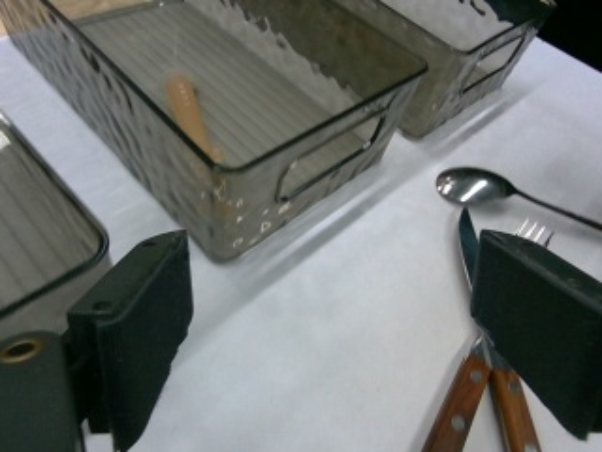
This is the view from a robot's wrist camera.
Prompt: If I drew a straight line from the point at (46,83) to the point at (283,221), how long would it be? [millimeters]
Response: 196 millimeters

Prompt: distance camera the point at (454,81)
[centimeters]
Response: 27.8 centimeters

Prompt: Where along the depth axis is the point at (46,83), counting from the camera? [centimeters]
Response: 28.1 centimeters

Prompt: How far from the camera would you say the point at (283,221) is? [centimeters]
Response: 23.9 centimeters

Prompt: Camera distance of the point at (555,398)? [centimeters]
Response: 7.7 centimeters

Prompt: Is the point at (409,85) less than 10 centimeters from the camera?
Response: no

